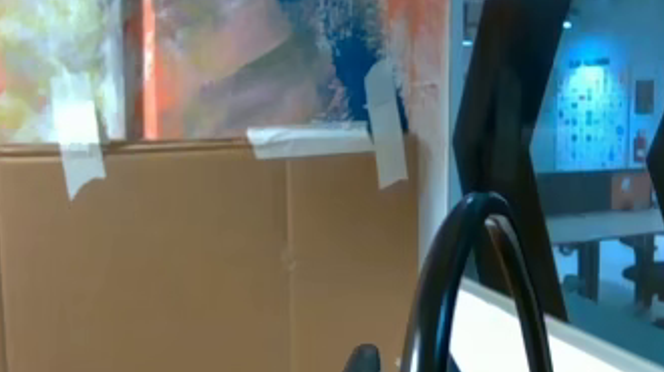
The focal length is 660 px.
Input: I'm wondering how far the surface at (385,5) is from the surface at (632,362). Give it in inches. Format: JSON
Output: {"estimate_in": 26.1}
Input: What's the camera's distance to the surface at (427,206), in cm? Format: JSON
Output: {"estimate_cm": 109.9}
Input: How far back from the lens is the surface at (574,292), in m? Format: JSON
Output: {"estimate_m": 0.808}
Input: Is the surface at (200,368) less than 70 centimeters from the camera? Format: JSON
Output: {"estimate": false}
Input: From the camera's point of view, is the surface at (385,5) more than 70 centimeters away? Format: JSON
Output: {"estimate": true}
